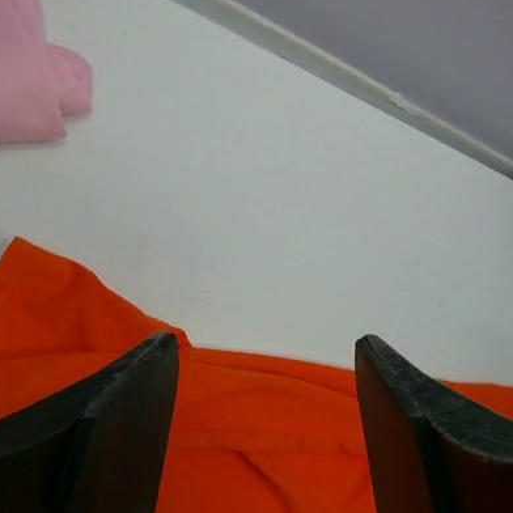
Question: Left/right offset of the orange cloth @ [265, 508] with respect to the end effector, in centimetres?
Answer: 1.0 cm left

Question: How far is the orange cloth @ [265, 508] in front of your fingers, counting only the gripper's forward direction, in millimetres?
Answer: roughly 21 mm

